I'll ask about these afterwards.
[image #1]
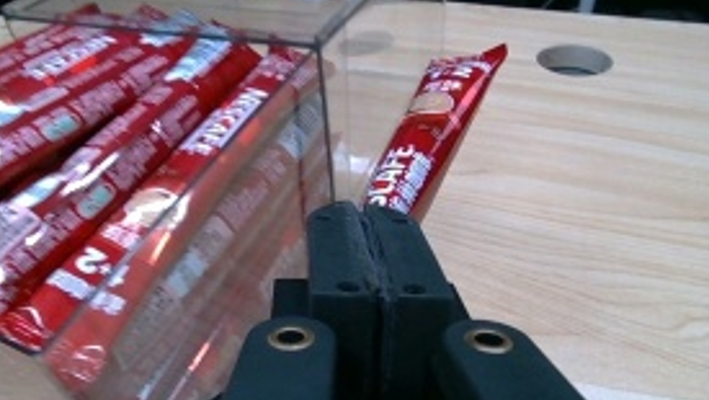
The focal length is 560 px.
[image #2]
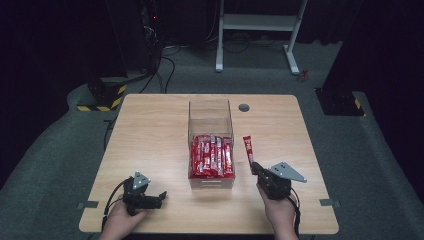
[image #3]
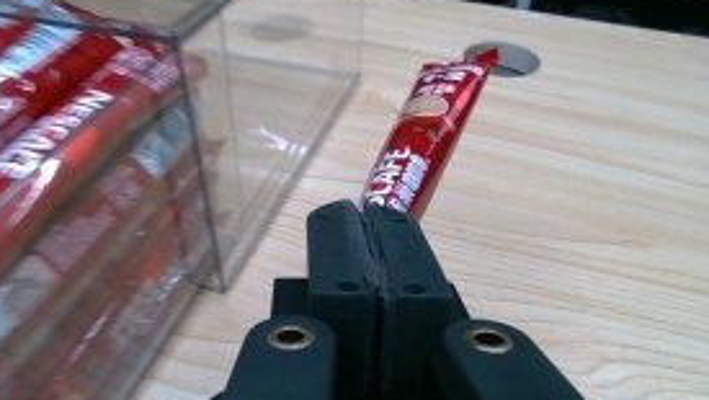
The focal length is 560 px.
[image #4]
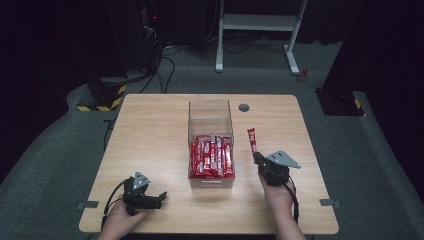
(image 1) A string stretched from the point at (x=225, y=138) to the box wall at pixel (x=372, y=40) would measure 9.5 centimetres.
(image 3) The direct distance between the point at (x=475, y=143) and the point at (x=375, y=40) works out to 13.1 centimetres.
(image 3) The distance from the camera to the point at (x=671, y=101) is 35.3 centimetres.
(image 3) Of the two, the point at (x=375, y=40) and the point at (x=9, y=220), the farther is the point at (x=375, y=40).
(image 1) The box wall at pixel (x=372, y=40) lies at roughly 24.5 centimetres from the camera.
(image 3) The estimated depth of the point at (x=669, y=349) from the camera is 21.6 centimetres.
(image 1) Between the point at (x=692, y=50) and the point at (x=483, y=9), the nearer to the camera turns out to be the point at (x=692, y=50).
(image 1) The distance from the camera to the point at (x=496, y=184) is 30.8 centimetres.
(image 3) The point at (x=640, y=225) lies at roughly 26.8 centimetres from the camera.
